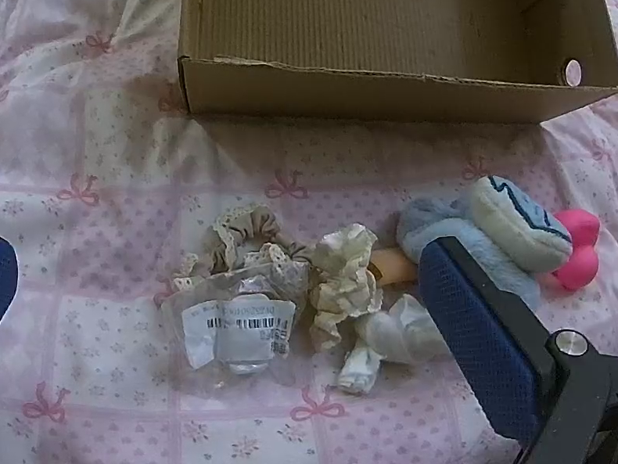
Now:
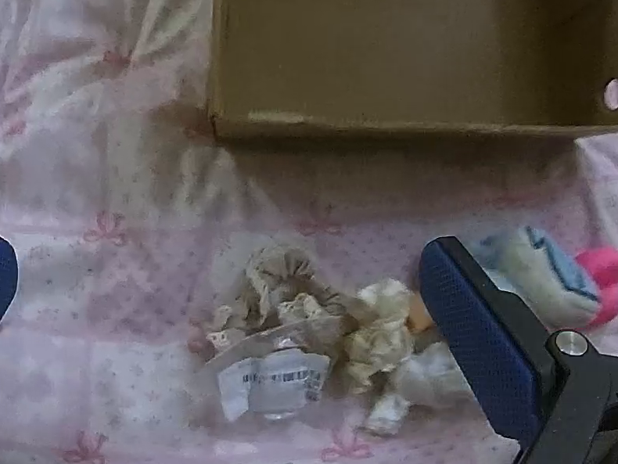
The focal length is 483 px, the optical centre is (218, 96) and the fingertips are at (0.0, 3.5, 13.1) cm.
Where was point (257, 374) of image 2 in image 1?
[222, 318]
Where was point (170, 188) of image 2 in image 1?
[143, 151]
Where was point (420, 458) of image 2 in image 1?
[398, 418]
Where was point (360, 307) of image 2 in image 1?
[326, 255]
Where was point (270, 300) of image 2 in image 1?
[236, 253]
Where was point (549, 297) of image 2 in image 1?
[516, 236]
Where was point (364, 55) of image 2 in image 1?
[329, 39]
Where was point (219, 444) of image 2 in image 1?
[185, 400]
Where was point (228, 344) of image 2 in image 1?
[192, 287]
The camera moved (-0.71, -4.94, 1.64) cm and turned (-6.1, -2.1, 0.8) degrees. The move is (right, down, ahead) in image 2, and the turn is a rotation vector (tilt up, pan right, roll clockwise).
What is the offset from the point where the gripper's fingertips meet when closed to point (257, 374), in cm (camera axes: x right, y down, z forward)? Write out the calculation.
Match in image 1: (222, 318)
Lens distortion: too large to triangulate
Estimated depth ~ 19.6 cm
Right of the camera ~ 1.8 cm
Down from the camera ~ 12.8 cm
From the fingertips = (right, down, depth) - fingertips = (1.8, 12.8, 19.6) - (0.0, 3.5, 13.1) = (1.8, 9.3, 6.5) cm
Between the fingers? no
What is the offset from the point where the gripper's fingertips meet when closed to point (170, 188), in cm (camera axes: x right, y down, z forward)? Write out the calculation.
Match in image 1: (143, 151)
Lens distortion: small
Without the rotation = (143, 151) rotated by (6.1, 2.1, -0.8) degrees = (162, 100)
Parallax in y = 100 - 188 = -88 px
Pixels from centre = 100 - 96 = 4 px
Depth = (focal length * move down - pixels from centre * move ahead) / parallax = (483 * (-4.94) - 4 * 1.64) / (-88) = (-2386.02 - 6.56) / (-88) = -2392.58 / (-88) = 27.2 cm
Right of the camera = (x - centre x) * depth / focal length = (170 - 218) * 27.2 / 483 = -2.7 cm
Down from the camera = (y - centre y) * depth / focal length = (188 - 96) * 27.2 / 483 = 5.2 cm
From the fingertips = (right, down, depth) - fingertips = (-2.7, 5.2, 27.2) - (0.0, 3.5, 13.1) = (-2.7, 1.7, 14.1) cm
Between the fingers? no
